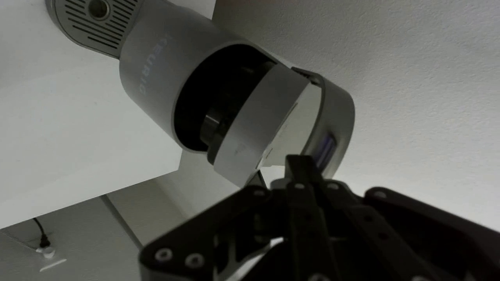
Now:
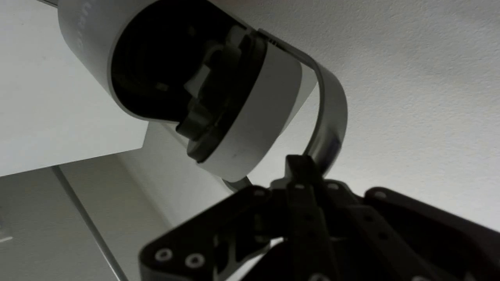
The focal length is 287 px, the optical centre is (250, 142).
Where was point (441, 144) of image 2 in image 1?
[469, 149]
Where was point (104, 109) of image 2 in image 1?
[145, 140]
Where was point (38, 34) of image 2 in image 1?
[91, 84]
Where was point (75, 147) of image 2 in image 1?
[122, 175]
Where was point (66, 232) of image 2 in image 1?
[113, 250]
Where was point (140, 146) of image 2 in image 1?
[177, 168]
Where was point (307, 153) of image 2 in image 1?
on the gripper
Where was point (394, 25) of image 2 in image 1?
[412, 38]
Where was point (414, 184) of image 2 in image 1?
[445, 188]
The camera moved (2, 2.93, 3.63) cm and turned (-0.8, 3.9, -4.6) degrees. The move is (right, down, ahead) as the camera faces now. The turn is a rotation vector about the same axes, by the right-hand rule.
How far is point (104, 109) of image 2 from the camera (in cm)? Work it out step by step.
In image 1: (145, 140)
Lens distortion: small
With the camera's turn undone = (145, 140) rotated by (0.8, -3.9, 4.6) degrees = (123, 126)
Disparity in x = 123 - 104 = 19 px
Pixels from centre = 123 - 250 = -127 px
Depth = (focal length · move right - pixels from centre · move ahead) / disparity = (287 · 2 - (-127) · 3.63) / 19 = (574 - (-461.01)) / 19 = 1035.01 / 19 = 54.5 cm
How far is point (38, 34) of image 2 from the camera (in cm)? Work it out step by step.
In image 1: (91, 84)
Lens distortion: small
With the camera's turn undone = (91, 84) rotated by (0.8, -3.9, 4.6) degrees = (70, 63)
Disparity in x = 70 - 38 = 32 px
Pixels from centre = 70 - 250 = -180 px
Depth = (focal length · move right - pixels from centre · move ahead) / disparity = (287 · 2 - (-180) · 3.63) / 32 = (574 - (-653.4)) / 32 = 1227.4 / 32 = 38.4 cm
